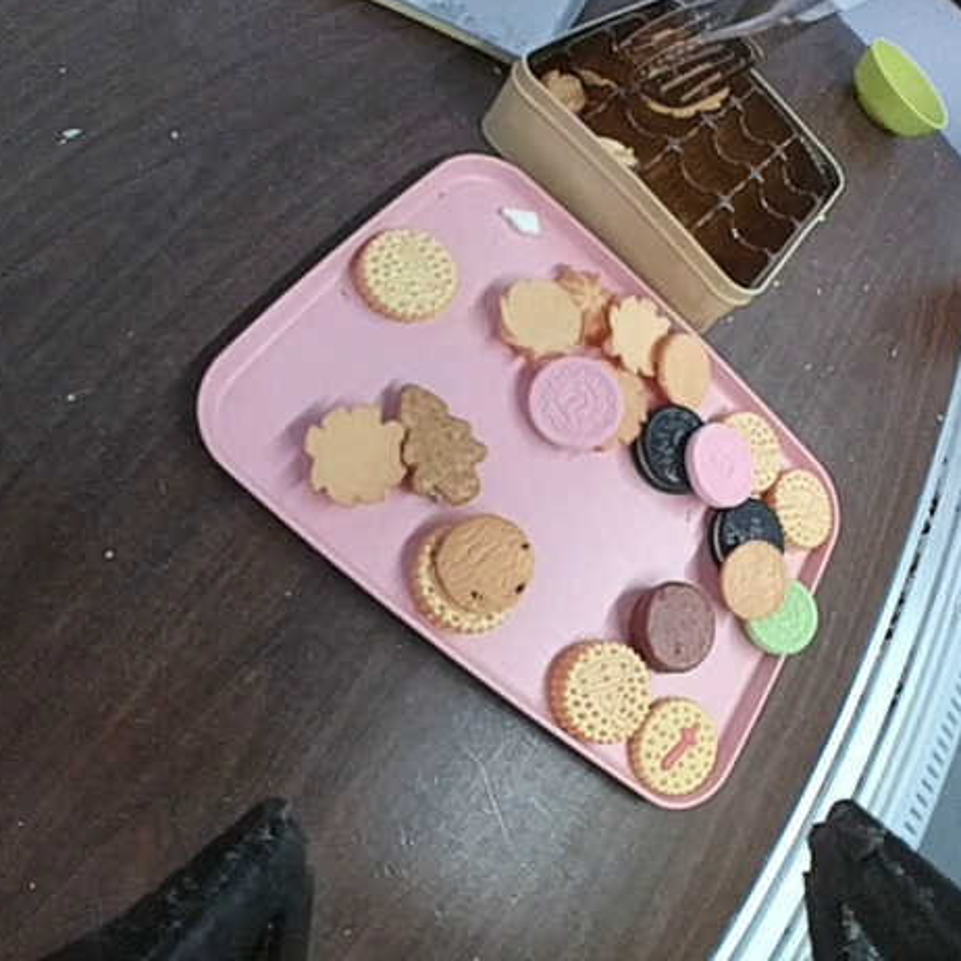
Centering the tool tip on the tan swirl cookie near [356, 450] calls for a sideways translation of 8 centimeters left.
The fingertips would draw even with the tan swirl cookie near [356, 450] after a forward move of 20 centimeters.
